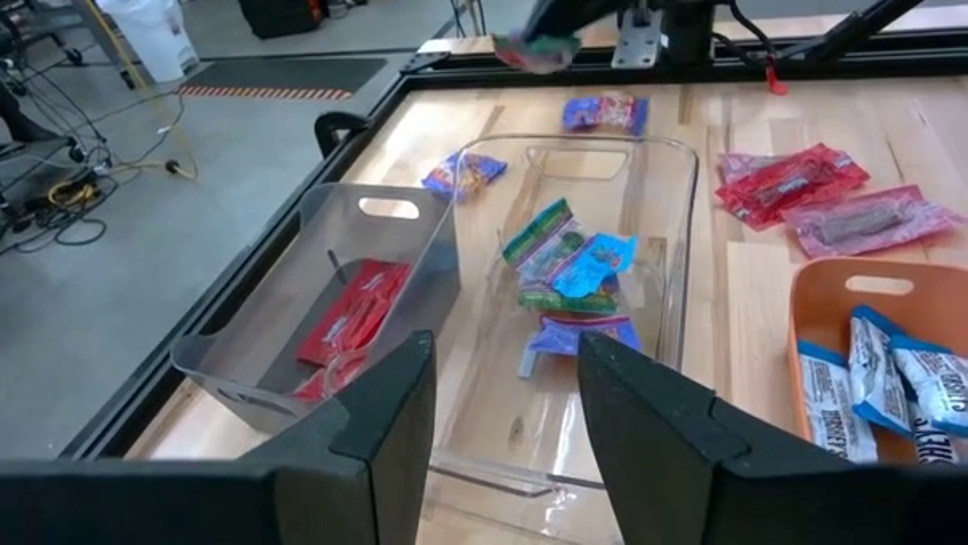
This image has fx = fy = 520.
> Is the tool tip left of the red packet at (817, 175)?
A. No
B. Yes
B
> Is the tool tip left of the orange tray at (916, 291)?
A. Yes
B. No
A
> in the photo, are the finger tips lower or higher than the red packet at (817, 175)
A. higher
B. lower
B
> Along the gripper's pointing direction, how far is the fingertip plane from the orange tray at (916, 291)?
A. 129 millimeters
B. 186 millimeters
B
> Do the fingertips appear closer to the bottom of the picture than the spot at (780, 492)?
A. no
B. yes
A
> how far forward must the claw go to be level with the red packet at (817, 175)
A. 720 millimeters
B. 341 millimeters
B
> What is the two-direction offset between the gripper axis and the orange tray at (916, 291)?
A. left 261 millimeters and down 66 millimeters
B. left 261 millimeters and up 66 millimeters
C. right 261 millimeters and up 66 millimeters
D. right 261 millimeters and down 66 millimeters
D
